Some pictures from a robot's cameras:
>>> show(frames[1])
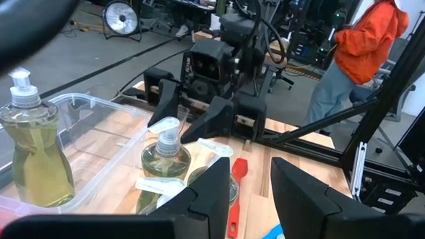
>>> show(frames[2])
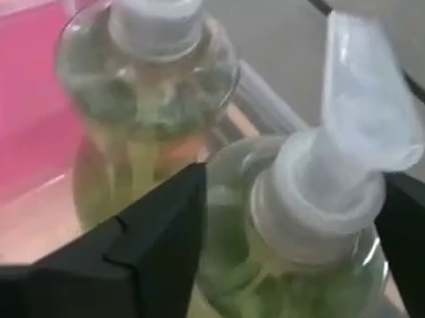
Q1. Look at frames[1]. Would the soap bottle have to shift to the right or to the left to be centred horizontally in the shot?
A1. Right.

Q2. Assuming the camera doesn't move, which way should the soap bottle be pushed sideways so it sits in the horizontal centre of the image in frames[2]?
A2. Right.

